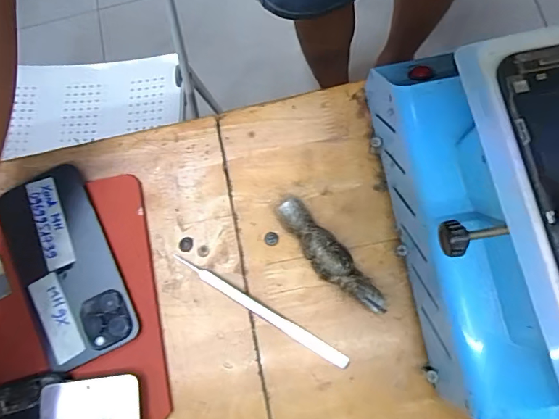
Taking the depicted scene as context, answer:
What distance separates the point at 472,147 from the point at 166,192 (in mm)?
234

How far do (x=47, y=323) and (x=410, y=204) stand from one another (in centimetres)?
28.6

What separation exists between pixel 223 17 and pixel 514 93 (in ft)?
3.371

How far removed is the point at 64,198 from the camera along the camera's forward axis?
339 mm

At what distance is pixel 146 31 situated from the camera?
1.274 m

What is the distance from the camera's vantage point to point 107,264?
12.81 inches

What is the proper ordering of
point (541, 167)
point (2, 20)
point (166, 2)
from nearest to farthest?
point (541, 167), point (2, 20), point (166, 2)

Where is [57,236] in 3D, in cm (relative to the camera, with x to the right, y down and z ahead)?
(-18.2, 2.2, 32.9)

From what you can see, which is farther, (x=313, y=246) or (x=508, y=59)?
(x=313, y=246)

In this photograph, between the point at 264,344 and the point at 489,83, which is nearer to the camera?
the point at 489,83

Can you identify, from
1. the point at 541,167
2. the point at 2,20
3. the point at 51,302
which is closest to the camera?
the point at 541,167

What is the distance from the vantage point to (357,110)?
1.194ft

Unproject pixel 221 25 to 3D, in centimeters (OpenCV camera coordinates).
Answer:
(-15.4, -48.8, 109.3)

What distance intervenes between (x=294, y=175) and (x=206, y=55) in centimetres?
83.1

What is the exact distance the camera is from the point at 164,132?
0.364 meters

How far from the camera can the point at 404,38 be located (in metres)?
0.875

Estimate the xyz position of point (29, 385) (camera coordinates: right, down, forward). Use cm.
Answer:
(-18.7, 13.1, 29.8)

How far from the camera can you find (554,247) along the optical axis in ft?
0.653

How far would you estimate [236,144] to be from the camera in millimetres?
360

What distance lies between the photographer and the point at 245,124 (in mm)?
365

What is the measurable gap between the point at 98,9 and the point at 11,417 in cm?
118.2

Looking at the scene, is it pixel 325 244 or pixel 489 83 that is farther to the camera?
pixel 325 244

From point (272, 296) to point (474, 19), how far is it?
1.186 metres
